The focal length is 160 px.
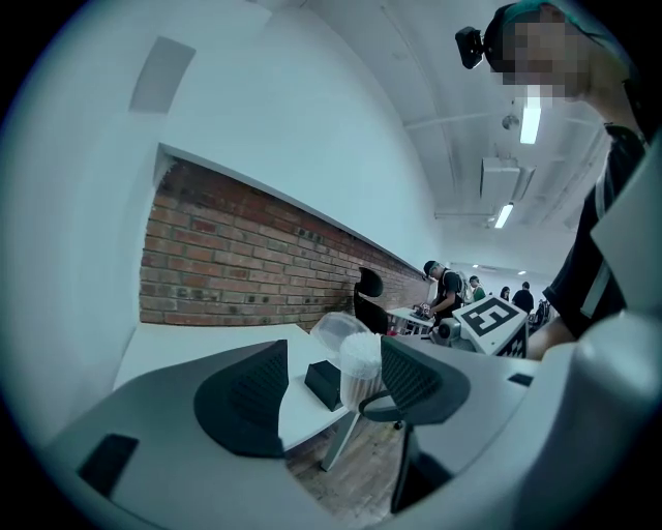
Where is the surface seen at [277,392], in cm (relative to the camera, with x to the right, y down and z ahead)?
(-3.1, 7.4, 7.2)

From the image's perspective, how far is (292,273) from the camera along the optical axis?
89.1cm

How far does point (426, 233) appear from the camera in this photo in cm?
261.4

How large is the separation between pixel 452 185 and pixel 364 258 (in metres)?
2.616

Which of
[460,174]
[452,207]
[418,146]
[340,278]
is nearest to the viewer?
[340,278]

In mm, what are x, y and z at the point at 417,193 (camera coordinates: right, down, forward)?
(1232, -1026, 2015)

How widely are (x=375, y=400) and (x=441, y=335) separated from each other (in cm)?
10.9

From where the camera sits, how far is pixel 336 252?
113.8 cm

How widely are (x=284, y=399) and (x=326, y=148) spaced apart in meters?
1.113

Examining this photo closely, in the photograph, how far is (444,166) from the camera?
2005 millimetres

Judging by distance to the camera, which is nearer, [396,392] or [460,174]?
[396,392]

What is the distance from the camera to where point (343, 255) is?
120.0cm

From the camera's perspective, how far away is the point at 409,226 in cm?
182.9

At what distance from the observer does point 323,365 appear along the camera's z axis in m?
0.459

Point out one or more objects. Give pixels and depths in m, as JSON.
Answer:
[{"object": "container", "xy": [359, 372], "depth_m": 0.124}]

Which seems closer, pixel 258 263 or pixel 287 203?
pixel 258 263

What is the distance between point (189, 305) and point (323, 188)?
85.3 centimetres

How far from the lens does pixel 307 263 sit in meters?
0.962
